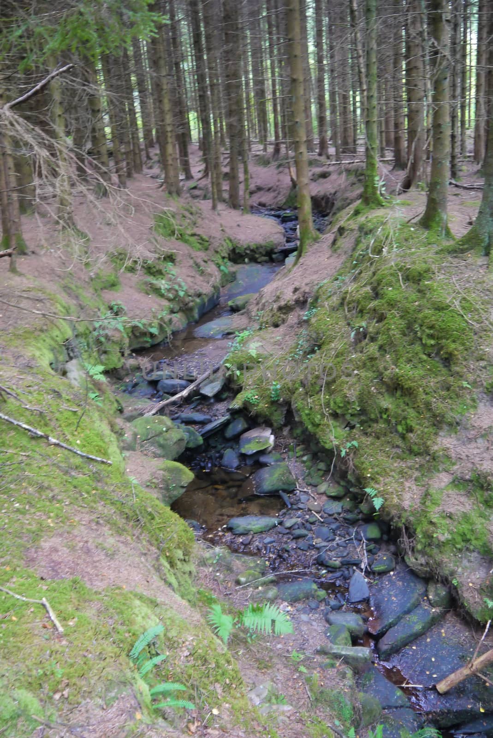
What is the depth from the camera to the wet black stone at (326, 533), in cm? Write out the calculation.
Opposite edges: (314, 535), (334, 535)
Physical size across the view: about 27.2 cm
Apparent size = 334 - 314 = 20 px
Focal length: about 510 px
Distance = focal length * physical size / apparent size = 510 * 27.2 / 20 = 693.6 cm
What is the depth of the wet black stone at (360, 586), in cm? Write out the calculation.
Opposite edges: (357, 570), (357, 602)
Physical size across the view: about 38.6 cm
Apparent size = 602 - 570 = 32 px
Distance = focal length * physical size / apparent size = 510 * 38.6 / 32 = 615.2 cm
